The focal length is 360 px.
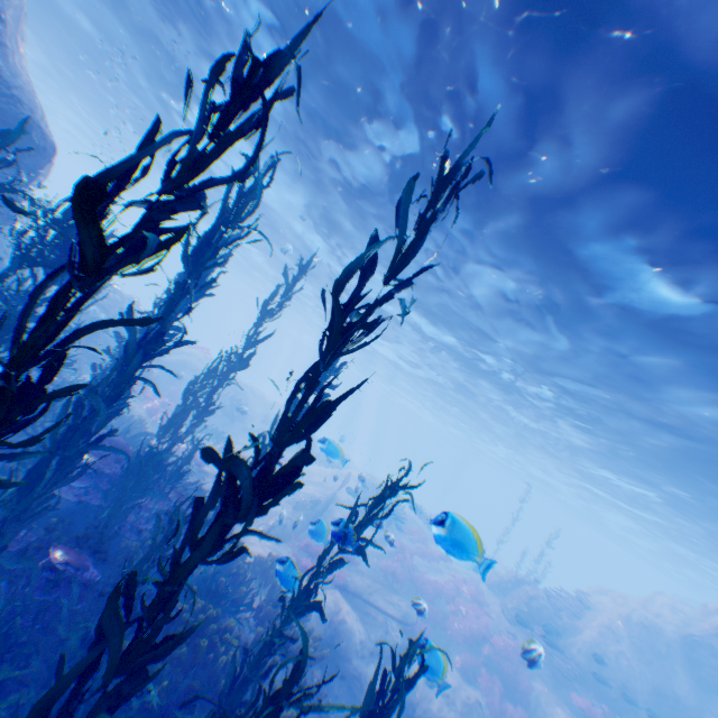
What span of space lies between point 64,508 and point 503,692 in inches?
693

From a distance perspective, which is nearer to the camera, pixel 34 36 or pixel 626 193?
pixel 626 193

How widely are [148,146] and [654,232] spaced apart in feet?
30.3

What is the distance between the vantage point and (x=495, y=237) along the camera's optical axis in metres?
10.7

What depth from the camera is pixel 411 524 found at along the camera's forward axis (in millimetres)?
24859

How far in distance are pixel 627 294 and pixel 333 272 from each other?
16858 millimetres

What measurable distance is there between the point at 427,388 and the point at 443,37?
110 feet

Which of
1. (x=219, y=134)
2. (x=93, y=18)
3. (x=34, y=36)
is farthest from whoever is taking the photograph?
(x=34, y=36)

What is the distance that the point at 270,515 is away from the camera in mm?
16859

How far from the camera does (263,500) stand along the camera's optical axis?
129 inches

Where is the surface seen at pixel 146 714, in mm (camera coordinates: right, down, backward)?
(-3023, 5050, -5105)

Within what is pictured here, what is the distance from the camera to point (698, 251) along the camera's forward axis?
731 cm

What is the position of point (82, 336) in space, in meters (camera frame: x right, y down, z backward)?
(-2.16, -0.18, -2.81)

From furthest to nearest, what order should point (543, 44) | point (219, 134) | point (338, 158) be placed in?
point (338, 158)
point (543, 44)
point (219, 134)

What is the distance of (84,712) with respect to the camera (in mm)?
4648

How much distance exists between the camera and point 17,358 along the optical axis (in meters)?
2.36

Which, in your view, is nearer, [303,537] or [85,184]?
[85,184]

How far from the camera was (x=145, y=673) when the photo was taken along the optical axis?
3.04 metres

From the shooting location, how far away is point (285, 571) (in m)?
5.75

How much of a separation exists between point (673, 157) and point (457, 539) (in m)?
7.26

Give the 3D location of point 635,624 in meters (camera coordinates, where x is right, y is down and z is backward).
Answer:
(14.13, 13.56, -18.34)

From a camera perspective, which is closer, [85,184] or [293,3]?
[85,184]

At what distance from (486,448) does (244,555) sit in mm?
45327
